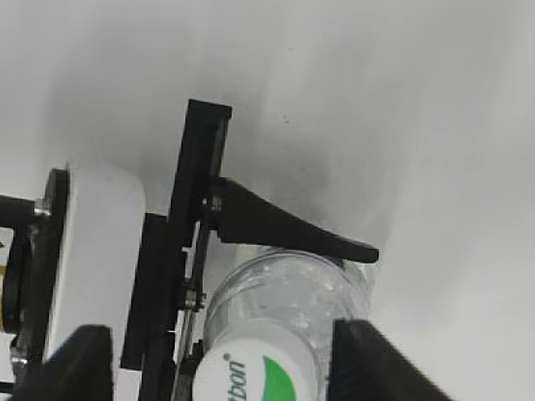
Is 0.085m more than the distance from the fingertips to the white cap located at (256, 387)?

Yep.

